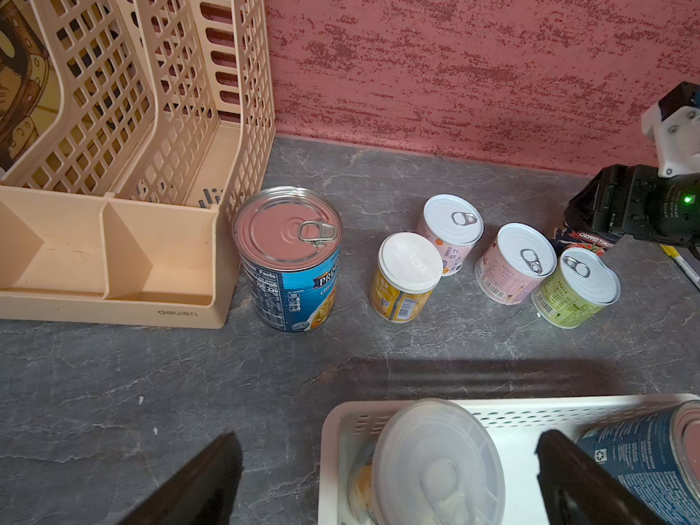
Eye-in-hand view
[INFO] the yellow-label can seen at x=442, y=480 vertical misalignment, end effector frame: Down 0.060 metres.
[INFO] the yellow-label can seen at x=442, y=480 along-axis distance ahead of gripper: 0.026 metres.
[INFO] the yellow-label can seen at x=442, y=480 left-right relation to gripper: Right.
